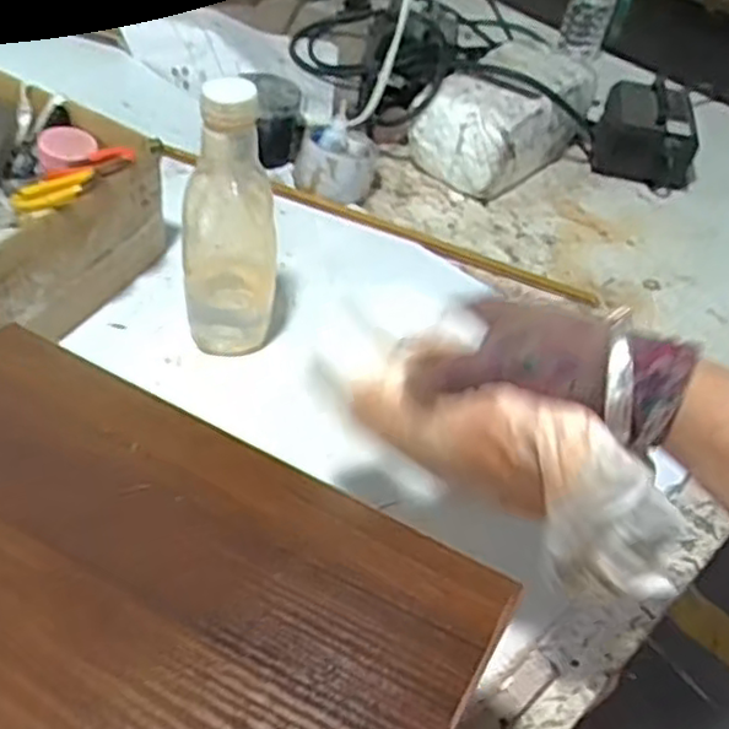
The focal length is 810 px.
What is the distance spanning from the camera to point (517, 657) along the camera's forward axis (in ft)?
1.740

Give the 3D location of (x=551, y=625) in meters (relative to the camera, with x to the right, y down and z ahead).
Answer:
(0.132, 0.184, 0.568)

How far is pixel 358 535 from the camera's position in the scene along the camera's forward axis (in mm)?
402

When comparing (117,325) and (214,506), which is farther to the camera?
(117,325)

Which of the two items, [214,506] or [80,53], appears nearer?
[214,506]

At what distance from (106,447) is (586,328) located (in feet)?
0.828

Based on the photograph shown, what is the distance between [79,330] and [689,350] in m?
0.510

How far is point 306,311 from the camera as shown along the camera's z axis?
2.522ft

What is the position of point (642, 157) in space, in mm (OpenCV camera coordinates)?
(355, -263, 1073)

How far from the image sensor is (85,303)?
0.706 meters

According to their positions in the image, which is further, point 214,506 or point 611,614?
point 611,614

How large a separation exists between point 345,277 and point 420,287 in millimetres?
77

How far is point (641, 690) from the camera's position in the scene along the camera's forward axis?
4.776 ft

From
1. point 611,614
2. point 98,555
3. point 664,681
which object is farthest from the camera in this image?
point 664,681

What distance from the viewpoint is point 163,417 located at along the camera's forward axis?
1.470ft

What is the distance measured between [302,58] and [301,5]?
198 mm

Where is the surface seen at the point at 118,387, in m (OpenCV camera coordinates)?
(-0.143, 0.013, 0.461)

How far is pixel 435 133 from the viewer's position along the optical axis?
38.64 inches

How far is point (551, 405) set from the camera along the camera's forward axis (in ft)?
1.296

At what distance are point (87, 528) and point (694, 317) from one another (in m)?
0.721

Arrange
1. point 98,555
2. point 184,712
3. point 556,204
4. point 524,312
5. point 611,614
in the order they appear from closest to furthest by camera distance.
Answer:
1. point 184,712
2. point 98,555
3. point 524,312
4. point 611,614
5. point 556,204

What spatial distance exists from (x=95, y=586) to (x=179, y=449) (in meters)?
0.096

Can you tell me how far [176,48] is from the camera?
1.075 m
